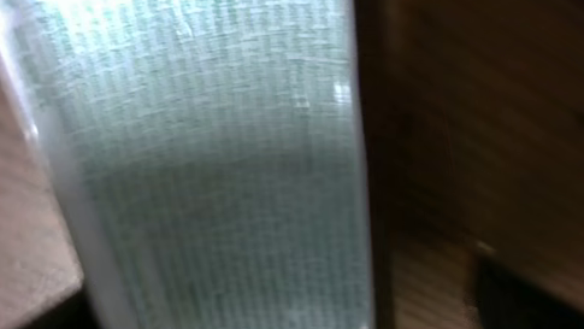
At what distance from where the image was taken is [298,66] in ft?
0.247

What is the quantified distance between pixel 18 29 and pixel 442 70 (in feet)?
0.273

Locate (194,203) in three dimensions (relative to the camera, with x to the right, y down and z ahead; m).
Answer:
(-0.021, 0.008, 0.082)

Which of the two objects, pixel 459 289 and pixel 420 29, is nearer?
pixel 420 29

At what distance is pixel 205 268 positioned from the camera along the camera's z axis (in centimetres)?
8.8

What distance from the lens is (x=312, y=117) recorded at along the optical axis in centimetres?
8.0

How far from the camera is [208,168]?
3.15 inches

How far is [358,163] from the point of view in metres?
0.086

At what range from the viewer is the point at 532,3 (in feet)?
0.254

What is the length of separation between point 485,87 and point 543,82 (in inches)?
0.48

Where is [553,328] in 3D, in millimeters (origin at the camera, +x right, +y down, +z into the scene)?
(44, 27, 66)

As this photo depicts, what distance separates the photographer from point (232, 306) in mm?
92

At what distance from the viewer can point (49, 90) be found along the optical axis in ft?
0.241

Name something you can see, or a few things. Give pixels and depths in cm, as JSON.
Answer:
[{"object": "pale green-white box", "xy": [205, 158], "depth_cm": 7.9}]

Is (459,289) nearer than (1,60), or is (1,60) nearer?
(1,60)
